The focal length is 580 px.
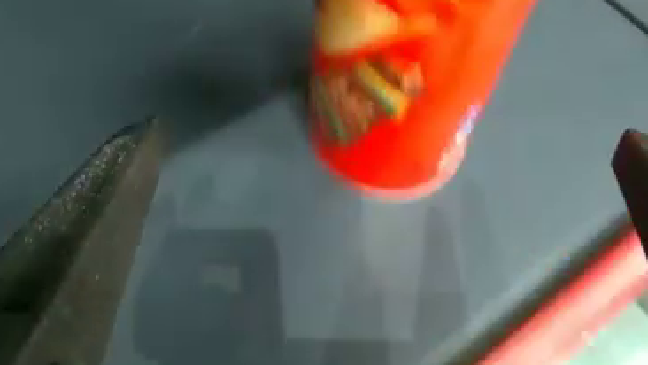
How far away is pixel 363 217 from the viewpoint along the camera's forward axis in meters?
0.228

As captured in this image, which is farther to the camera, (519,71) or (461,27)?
(519,71)

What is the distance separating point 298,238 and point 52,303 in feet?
0.477

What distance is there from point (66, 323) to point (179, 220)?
14.1 cm

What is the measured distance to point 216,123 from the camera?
246 millimetres

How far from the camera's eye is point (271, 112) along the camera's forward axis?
0.251 metres

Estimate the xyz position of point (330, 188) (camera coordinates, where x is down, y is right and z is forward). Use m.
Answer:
(0.002, 0.003, 0.233)

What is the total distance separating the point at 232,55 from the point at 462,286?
0.143m

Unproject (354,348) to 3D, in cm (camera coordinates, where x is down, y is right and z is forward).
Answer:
(5.8, 1.1, 20.2)

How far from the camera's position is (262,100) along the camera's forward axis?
0.254m

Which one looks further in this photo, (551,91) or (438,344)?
(551,91)

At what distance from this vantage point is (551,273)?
220 millimetres

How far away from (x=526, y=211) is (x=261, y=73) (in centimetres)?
13.0

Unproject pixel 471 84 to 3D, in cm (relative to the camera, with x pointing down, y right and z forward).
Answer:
(-3.0, 4.5, 17.1)

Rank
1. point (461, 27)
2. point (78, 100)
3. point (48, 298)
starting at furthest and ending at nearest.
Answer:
1. point (78, 100)
2. point (461, 27)
3. point (48, 298)

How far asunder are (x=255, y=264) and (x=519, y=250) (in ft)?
0.335

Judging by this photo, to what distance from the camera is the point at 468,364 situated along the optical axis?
0.203 m

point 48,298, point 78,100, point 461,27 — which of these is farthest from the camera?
point 78,100

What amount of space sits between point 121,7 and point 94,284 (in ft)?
0.710

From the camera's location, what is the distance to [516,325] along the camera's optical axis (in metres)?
0.211

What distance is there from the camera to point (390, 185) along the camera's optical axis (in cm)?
22.3

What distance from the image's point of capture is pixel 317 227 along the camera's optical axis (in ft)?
0.737

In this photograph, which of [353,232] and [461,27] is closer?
[461,27]
